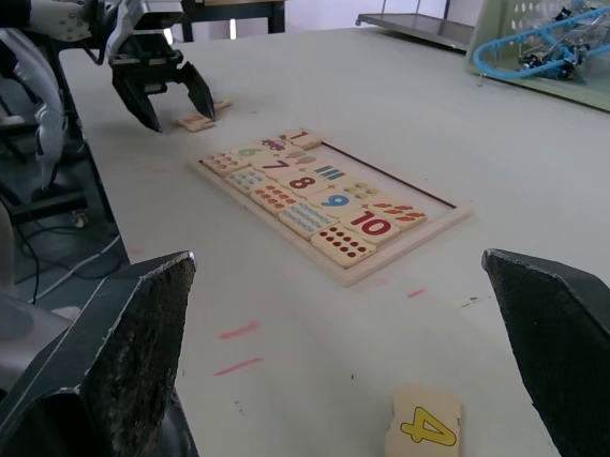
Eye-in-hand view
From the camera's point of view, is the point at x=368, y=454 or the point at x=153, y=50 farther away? point at x=153, y=50
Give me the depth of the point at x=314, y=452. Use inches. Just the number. 6.3
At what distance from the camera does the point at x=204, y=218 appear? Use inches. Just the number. 11.7
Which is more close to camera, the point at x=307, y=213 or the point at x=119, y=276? point at x=119, y=276
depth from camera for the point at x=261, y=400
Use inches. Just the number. 7.0
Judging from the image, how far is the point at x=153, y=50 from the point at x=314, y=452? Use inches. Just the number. 16.5
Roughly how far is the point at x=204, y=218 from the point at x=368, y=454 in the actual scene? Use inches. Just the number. 7.5
